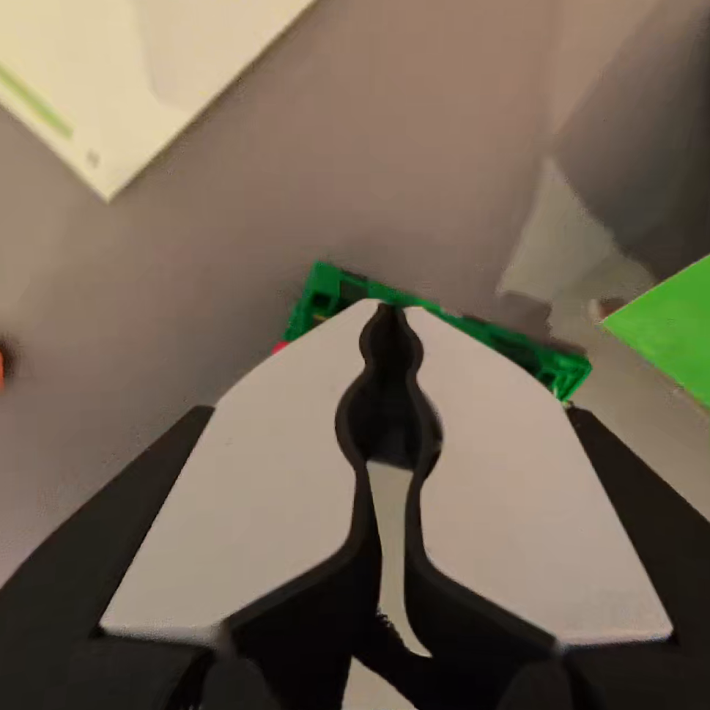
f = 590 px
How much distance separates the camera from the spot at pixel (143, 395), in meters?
Roughly 0.195 m from the viewpoint.
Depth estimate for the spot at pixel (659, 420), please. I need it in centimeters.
The depth is 21.1 cm.
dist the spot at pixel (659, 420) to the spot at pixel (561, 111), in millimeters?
Best guess: 124 mm.
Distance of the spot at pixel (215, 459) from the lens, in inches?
It's 3.4 in away.
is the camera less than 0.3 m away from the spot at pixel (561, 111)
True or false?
true
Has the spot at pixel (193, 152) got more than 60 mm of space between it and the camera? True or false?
true
